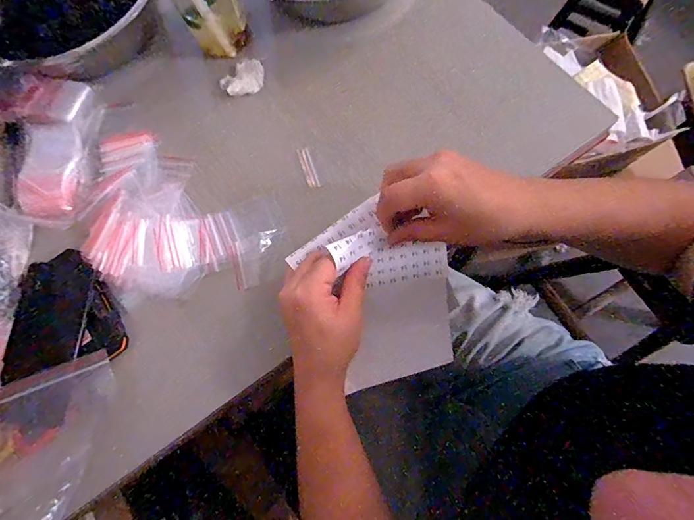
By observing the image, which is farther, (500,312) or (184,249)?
(500,312)

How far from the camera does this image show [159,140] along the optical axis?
449 mm

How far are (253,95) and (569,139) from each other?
36.8 centimetres

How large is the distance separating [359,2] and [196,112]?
0.765 feet

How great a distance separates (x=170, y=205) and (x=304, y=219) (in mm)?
145

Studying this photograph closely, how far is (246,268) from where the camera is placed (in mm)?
394

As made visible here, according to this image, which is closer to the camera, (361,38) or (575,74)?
(361,38)

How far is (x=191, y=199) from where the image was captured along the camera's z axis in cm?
41.9

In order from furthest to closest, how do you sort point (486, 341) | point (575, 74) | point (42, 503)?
point (575, 74)
point (486, 341)
point (42, 503)

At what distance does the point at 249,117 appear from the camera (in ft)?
1.465

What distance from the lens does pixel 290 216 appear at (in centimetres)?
40.6

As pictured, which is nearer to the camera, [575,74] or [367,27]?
[367,27]

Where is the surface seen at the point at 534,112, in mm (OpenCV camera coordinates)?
(218, -171, 451)

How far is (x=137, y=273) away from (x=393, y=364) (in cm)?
27.5

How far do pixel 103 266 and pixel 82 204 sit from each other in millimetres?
85

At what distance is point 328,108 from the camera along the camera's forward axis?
0.450 meters

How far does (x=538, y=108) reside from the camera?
448 mm

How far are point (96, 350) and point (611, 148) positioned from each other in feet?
2.661

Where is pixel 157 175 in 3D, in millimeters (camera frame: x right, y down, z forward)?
(-211, -94, 430)

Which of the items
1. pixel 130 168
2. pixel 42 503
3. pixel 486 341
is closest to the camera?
pixel 42 503

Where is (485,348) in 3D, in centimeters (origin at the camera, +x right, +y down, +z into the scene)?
(17.9, 11.4, 50.1)

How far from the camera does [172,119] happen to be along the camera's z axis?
458 mm

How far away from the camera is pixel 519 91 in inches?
17.71
